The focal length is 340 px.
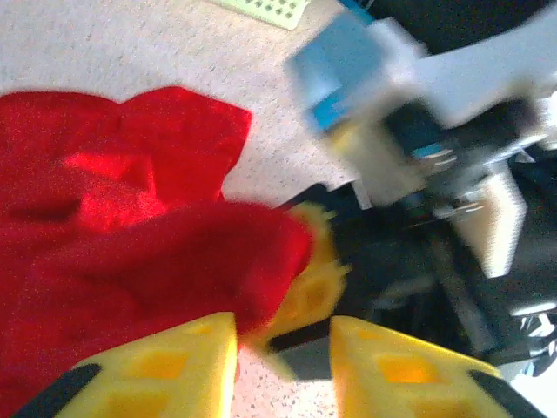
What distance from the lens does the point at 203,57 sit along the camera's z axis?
416 millimetres

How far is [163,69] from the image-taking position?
386 millimetres

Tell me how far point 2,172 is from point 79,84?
122 millimetres

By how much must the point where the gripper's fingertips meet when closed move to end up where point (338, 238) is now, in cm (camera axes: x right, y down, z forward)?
(2.2, -2.3, 3.6)

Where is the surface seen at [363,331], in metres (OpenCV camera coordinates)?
(0.020, 0.029, 0.079)

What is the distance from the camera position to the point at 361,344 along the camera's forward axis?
0.073 metres

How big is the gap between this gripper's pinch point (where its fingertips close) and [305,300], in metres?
0.030

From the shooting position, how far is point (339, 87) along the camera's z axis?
77 millimetres

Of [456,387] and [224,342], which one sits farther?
[224,342]

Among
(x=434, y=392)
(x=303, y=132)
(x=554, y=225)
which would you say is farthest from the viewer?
(x=303, y=132)

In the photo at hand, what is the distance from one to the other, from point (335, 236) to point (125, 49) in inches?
14.58

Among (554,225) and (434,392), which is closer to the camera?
(434,392)

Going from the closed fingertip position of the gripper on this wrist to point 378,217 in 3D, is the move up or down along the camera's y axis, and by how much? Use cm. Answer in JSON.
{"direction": "up", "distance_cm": 3.1}

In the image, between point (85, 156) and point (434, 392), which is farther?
point (85, 156)

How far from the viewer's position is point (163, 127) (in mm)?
321

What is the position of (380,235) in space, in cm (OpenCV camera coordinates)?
(3.7, 1.0, 12.2)

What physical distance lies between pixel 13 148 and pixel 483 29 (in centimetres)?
64.0

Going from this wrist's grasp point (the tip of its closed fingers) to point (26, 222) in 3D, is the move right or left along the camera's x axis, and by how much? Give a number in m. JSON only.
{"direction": "left", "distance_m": 0.156}

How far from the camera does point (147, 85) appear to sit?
1.210 feet

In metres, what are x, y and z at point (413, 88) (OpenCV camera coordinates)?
(0.028, -0.025, 0.070)

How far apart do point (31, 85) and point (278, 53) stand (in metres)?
0.294

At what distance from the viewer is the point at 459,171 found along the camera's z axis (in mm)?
83

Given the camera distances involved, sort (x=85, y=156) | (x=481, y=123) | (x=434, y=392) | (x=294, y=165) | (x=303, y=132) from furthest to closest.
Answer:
(x=303, y=132)
(x=294, y=165)
(x=85, y=156)
(x=481, y=123)
(x=434, y=392)

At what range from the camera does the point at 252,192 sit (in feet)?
1.172

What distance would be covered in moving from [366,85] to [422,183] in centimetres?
3.0

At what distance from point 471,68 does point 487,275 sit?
0.071 metres

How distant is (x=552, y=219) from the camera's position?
0.390 feet
